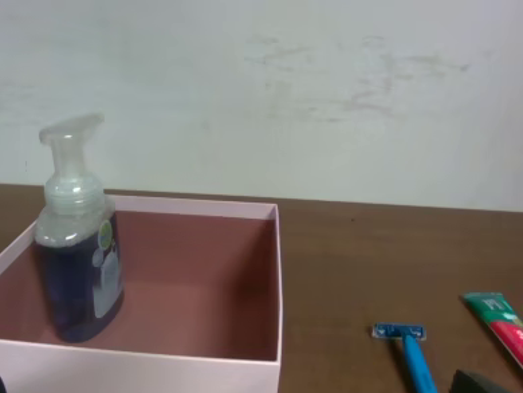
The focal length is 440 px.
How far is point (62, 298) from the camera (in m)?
0.336
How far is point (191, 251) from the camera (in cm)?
41.0
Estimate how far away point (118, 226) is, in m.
0.404
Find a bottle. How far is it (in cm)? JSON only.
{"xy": [78, 227], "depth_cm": 31.3}
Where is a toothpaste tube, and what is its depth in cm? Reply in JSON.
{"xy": [488, 306], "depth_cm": 39.0}
